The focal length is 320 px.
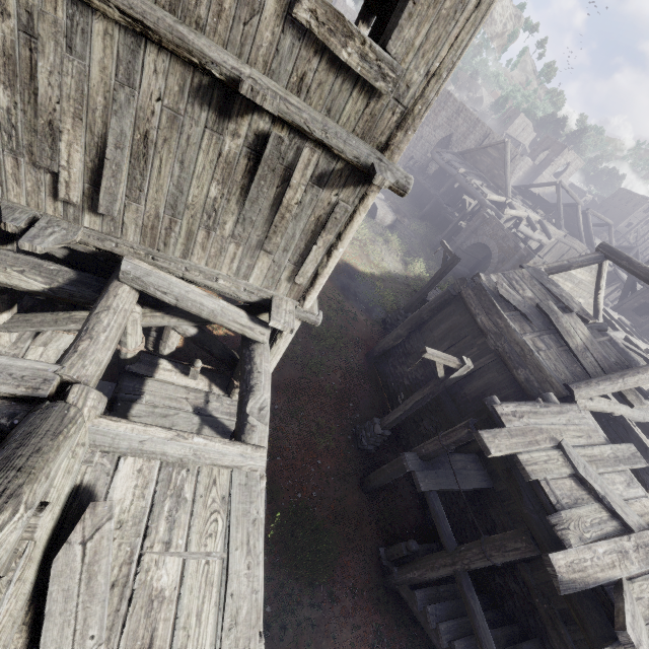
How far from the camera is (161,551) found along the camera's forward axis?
10.3 ft

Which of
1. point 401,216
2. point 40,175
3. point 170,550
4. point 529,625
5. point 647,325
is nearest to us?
point 170,550

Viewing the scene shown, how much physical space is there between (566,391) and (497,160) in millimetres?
27442

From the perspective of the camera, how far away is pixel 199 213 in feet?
15.4

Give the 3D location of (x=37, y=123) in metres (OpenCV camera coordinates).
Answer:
(-3.32, -2.32, 3.75)

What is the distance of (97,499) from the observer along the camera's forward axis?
3.04 m

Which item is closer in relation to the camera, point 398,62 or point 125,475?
point 125,475

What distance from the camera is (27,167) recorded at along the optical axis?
4043mm

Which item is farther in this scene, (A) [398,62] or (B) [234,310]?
(B) [234,310]

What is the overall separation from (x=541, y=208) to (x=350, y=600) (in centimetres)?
4420

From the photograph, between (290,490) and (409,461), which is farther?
(290,490)

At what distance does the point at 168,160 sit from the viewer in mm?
4164

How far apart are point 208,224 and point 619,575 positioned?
8.22 metres

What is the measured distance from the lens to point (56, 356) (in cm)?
618

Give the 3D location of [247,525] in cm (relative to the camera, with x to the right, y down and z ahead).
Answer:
(-89, 233, 376)

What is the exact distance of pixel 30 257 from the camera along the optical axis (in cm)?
482

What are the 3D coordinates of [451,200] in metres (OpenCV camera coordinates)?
(12.02, -11.73, 30.64)

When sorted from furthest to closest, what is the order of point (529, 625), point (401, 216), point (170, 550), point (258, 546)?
point (401, 216), point (529, 625), point (258, 546), point (170, 550)

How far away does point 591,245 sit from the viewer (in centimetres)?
3566

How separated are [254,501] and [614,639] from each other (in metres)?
5.26

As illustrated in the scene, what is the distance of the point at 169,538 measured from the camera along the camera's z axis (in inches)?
127

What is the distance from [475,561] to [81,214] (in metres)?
9.33

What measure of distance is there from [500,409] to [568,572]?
109 inches
